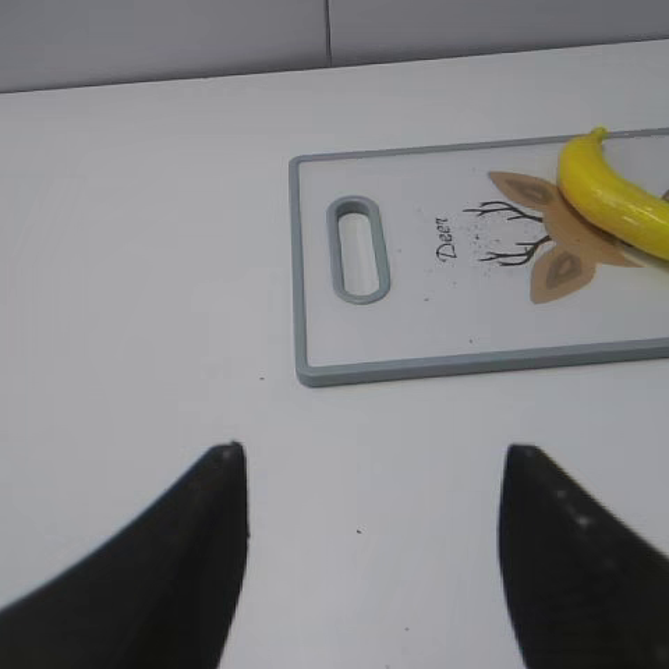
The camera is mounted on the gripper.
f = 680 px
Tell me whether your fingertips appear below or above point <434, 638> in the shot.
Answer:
Above.
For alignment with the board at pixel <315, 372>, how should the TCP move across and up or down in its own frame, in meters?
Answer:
0.031m to the left / 0.110m down.
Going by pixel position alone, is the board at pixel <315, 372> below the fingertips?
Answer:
No.
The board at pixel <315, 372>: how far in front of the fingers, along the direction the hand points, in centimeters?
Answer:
28.3cm.
